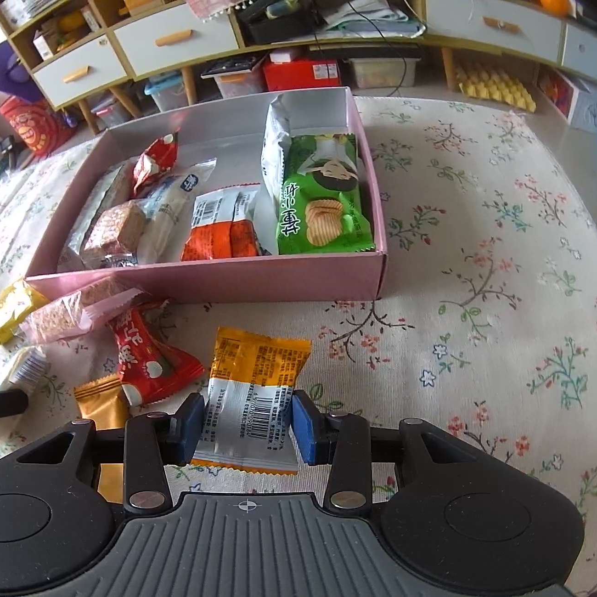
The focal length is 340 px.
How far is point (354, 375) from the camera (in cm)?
16.7
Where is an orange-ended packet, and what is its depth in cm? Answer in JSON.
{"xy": [223, 233], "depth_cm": 19.3}
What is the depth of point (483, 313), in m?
0.16
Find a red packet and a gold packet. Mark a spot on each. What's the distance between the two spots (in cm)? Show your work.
Red packet: at (154, 369), depth ~ 17.9 cm
Gold packet: at (101, 398), depth ~ 18.6 cm
Difference in the image plane ~ 4.2 cm
Depth difference = 18.6 - 17.9 = 0.7 cm
Total distance = sqrt(difference in the image plane**2 + depth difference**2) = sqrt(4.2**2 + 0.7**2) = 4.3 cm
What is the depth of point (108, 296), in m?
0.18
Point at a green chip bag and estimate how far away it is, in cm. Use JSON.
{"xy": [320, 216], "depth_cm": 17.6}
